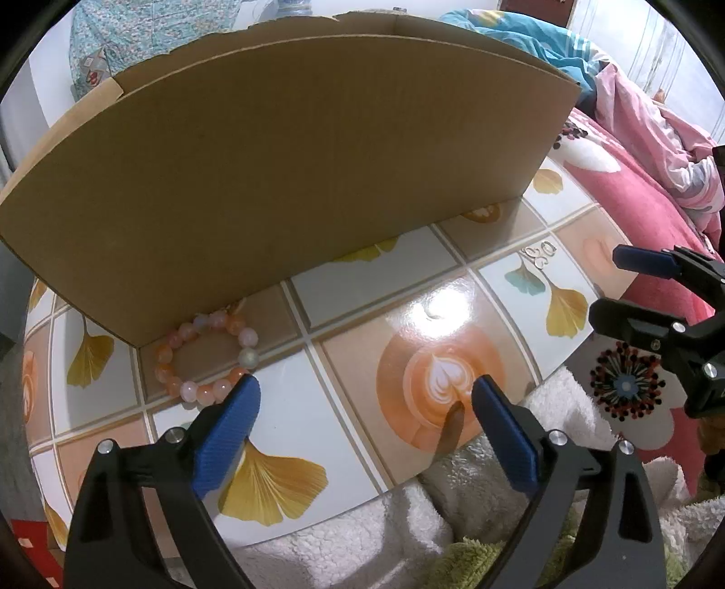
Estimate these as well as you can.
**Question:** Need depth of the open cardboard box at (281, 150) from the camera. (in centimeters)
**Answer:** 7.5 centimeters

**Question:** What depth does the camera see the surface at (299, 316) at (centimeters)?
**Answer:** 13.3 centimeters

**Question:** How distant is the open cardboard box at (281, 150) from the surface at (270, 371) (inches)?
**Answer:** 3.6 inches

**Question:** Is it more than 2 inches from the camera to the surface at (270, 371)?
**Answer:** yes

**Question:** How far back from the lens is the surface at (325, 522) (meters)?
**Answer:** 0.093 meters

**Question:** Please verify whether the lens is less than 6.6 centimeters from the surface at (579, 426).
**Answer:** no

